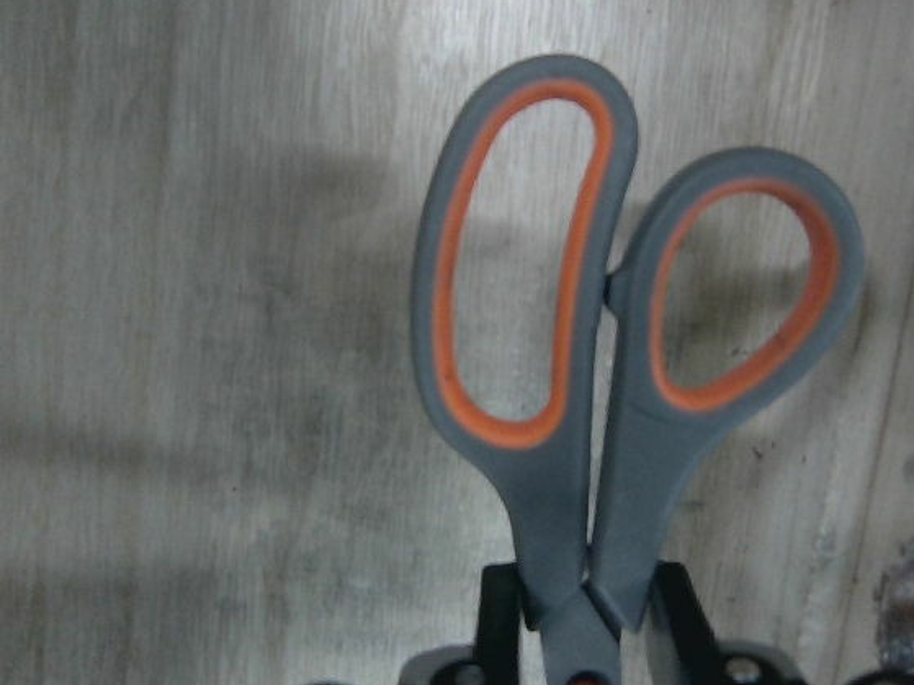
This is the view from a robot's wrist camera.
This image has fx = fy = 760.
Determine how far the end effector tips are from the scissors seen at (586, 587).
1.9 centimeters.
